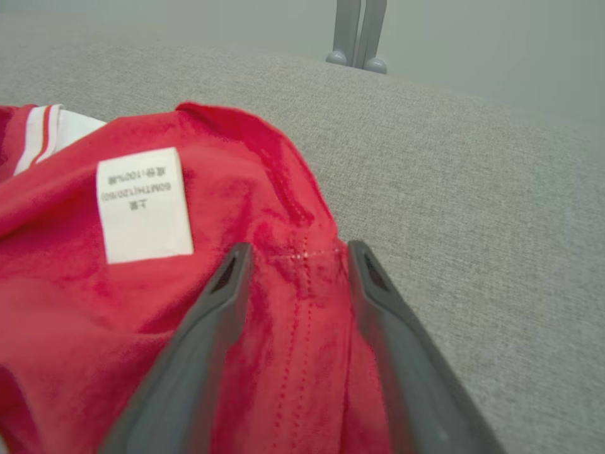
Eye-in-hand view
lens-to-surface at x=420, y=74 distance (cm): 51.5
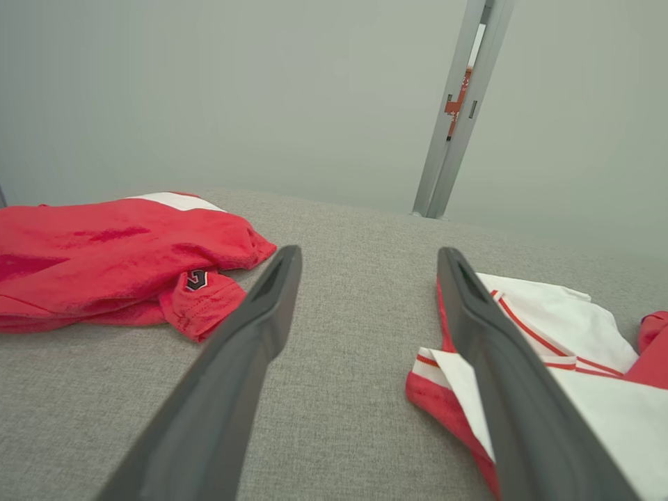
lens-to-surface at x=331, y=209 distance (cm): 43.8
